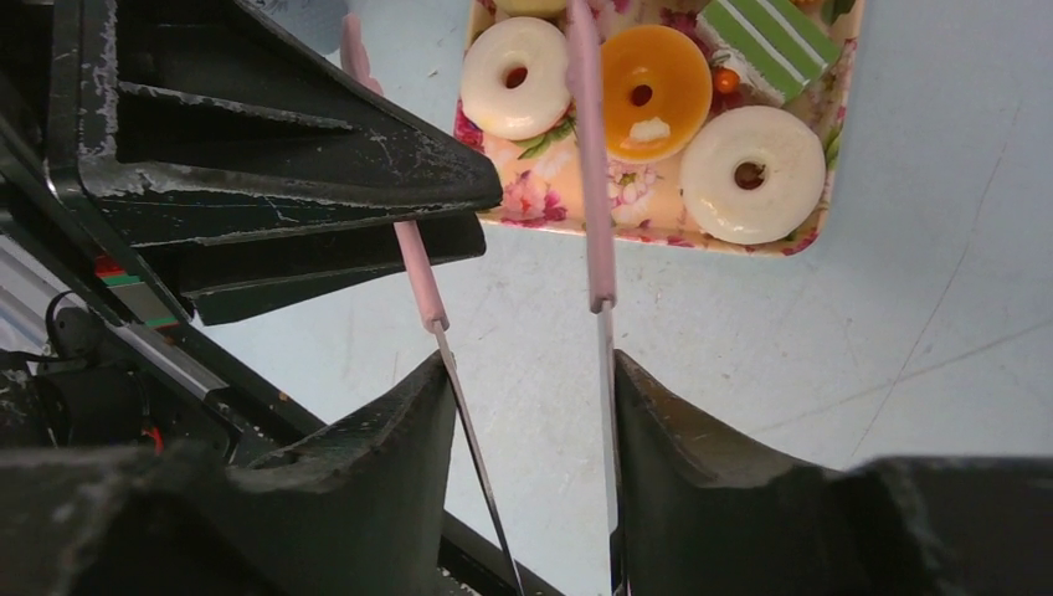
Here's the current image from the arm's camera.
Does the white donut at (755, 135) surpass 10 centimetres in width? Return JSON.
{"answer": false}
In three-dimensional space, how far apart are the floral tray at (535, 162) and the white donut at (755, 135) (cm)? Return JSON.
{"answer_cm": 12.6}
Which one is closer to the lens, the orange sweet at (656, 68) or the floral tray, in this image? Return JSON.
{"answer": "orange sweet"}
